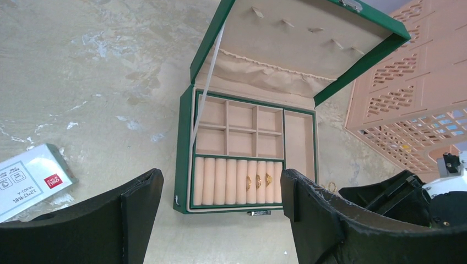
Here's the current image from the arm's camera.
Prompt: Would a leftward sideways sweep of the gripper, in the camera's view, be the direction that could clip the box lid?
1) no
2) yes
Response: 1) no

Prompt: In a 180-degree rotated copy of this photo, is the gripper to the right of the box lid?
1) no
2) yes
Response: 2) yes

